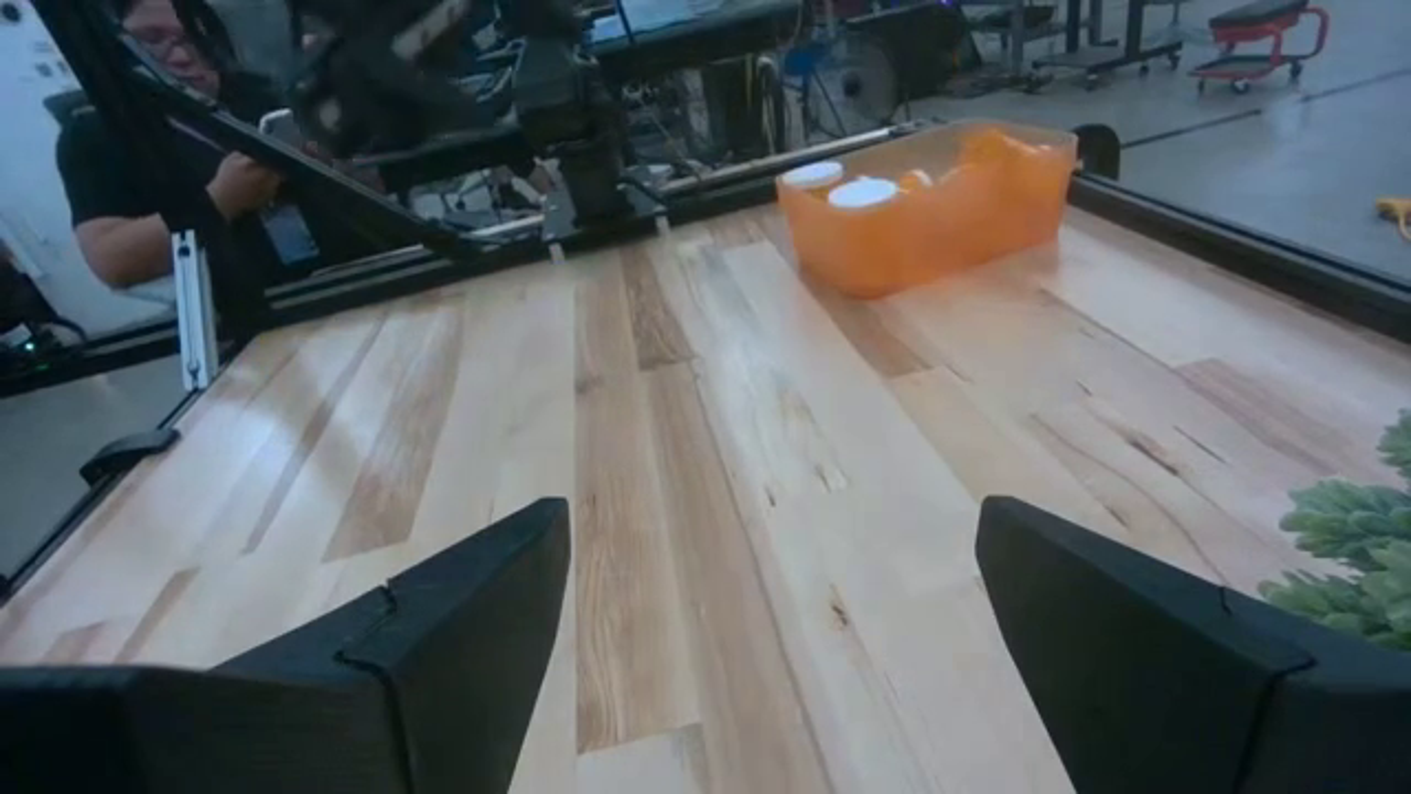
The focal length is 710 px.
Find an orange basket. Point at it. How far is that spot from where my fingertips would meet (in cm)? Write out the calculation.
Where the fingertips would meet: pixel (777, 521), depth ≈ 10.9 cm
Orange basket: pixel (953, 195), depth ≈ 47.3 cm
Ahead = object depth - fingertip depth = 47.3 - 10.9 = 36.4 cm
Right of the fingertips ≈ 15.3 cm
Down from the fingertips ≈ -15.6 cm
Straight-line distance = √(ahead² + right² + down²) = √(36.4² + 15.3² + (-15.6)²) = 42.5 cm
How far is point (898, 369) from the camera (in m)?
0.408
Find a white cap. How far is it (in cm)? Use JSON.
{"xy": [816, 175], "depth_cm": 53.1}
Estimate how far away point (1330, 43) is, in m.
3.607
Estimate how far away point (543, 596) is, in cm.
9.3
